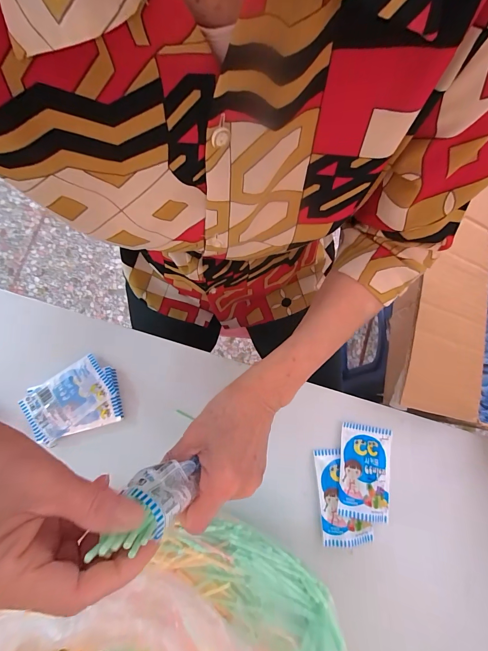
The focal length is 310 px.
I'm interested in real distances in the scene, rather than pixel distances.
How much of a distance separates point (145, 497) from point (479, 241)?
48.3 cm

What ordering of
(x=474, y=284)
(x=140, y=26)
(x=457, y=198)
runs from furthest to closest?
(x=474, y=284)
(x=457, y=198)
(x=140, y=26)

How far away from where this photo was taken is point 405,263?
287 millimetres

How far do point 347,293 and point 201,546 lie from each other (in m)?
0.264

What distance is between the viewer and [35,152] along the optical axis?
205 mm

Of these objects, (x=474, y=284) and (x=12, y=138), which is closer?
(x=12, y=138)

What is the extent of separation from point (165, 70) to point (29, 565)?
27.1 cm

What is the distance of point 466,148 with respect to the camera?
0.212 meters

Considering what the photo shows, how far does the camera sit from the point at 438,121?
199 millimetres

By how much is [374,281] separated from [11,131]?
0.947 feet

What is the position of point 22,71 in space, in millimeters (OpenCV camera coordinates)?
(-124, -142, 178)

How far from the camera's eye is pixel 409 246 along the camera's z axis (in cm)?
28.6

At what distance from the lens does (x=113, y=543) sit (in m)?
0.166

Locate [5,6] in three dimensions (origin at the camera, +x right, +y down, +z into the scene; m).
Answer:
(-0.113, -0.151, 0.151)

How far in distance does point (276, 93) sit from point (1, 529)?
26.5cm

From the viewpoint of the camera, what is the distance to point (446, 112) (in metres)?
0.192

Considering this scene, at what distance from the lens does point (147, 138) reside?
0.216 m

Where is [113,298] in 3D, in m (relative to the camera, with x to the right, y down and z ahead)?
(-0.473, -0.096, 1.130)

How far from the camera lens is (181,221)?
0.895 feet

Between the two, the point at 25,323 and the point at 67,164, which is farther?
the point at 25,323

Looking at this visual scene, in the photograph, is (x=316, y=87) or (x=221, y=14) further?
(x=316, y=87)

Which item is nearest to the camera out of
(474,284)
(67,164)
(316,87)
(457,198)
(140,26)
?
(140,26)

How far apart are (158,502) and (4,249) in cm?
140.8
